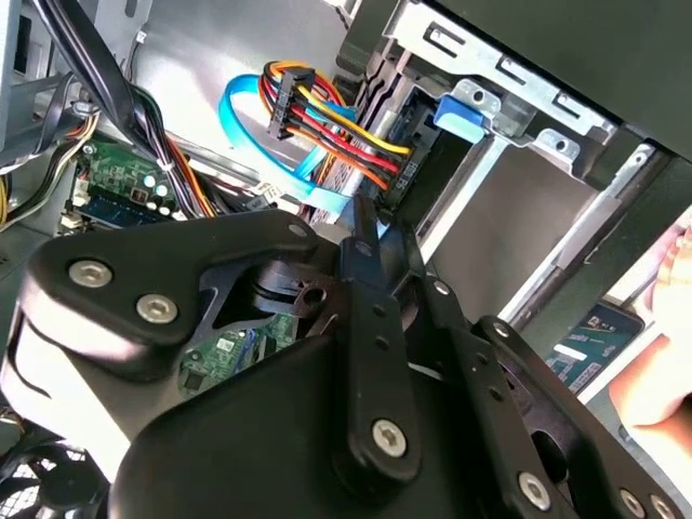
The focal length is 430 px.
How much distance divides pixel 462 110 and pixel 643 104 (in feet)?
0.176

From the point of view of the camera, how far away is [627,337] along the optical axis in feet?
1.294

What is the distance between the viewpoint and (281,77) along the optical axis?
0.477ft

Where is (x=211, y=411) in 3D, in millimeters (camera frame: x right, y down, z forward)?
(-20, 23, 64)

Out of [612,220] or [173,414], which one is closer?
[173,414]

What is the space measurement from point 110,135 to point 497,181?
0.846 ft

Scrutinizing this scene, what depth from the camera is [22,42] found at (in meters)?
0.251

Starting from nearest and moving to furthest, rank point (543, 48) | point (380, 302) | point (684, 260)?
point (380, 302) < point (543, 48) < point (684, 260)

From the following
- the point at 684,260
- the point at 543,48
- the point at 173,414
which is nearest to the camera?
the point at 173,414

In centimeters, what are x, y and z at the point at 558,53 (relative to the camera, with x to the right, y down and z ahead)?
(6.1, -5.8, 12.1)

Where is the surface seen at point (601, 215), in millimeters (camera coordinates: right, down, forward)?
(92, -15, 153)

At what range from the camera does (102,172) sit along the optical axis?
293 millimetres

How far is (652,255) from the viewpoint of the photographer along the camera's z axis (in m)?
0.365

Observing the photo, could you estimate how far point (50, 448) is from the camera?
1.065 feet

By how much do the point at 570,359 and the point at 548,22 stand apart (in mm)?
366

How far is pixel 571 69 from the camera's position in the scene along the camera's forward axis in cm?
12.3

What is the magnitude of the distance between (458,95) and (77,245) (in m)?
0.118

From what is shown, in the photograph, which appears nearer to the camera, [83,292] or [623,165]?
[83,292]

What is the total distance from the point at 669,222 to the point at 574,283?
37mm

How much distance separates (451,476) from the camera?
0.071m

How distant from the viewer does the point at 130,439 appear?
0.060m

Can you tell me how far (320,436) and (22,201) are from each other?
0.336 meters
